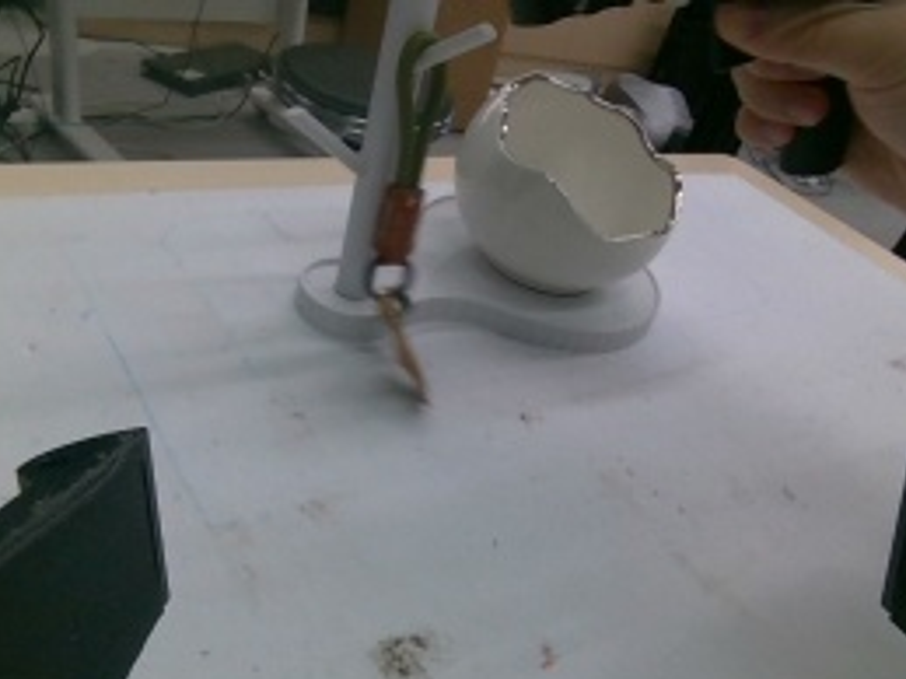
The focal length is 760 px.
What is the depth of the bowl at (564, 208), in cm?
42.7
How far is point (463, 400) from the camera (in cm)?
39.0
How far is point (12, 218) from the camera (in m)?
0.407
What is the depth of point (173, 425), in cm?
32.6
